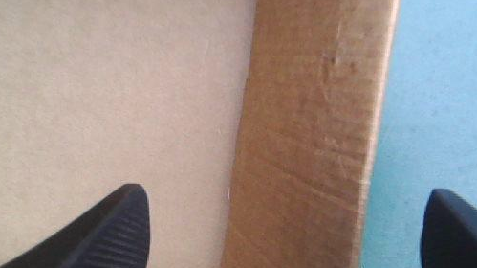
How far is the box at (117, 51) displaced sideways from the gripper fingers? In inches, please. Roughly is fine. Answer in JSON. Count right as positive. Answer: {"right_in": -3}
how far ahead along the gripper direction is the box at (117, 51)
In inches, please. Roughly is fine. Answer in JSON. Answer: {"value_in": 5}
